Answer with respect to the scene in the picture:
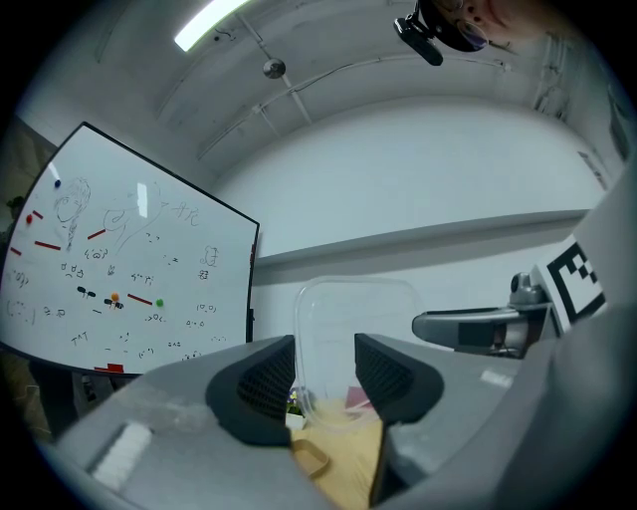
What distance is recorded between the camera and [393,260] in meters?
0.754

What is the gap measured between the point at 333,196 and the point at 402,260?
0.532 m

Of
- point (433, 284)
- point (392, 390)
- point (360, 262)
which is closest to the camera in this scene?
point (392, 390)

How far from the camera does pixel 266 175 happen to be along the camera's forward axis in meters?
1.274

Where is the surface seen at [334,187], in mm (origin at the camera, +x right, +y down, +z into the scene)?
(79, -437, 874)

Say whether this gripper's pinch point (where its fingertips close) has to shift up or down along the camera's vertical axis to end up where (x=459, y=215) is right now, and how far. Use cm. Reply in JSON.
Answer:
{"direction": "up", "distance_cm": 25.4}

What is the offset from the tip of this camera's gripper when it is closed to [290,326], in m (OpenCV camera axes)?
(-0.208, 0.372, 0.768)

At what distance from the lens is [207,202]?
649 mm

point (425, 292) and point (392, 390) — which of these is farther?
point (425, 292)

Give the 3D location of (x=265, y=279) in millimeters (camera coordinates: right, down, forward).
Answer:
(-427, 159, 1075)

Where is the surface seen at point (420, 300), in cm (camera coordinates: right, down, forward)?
(47.9, 20.6, 64.1)

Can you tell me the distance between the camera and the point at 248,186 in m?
1.350

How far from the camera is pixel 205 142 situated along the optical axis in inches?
60.93

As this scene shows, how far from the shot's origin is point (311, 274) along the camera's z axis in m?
0.930

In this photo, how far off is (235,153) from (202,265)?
193.2 centimetres

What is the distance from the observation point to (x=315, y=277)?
0.914 metres

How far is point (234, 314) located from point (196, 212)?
55.0 centimetres

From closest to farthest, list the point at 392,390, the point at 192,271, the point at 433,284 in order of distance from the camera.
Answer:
the point at 392,390
the point at 192,271
the point at 433,284

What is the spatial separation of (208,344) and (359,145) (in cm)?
149.8

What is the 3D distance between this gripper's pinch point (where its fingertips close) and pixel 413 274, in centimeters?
74.0

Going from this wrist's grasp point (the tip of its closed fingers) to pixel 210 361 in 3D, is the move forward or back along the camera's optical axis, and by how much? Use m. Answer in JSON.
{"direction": "back", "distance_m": 0.052}

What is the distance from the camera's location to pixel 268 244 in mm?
945

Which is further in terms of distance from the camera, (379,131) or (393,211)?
(379,131)

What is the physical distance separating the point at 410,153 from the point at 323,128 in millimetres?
928

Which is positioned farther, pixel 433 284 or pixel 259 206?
pixel 259 206

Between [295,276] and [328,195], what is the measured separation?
0.558 m

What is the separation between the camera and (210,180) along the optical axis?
185.1 centimetres
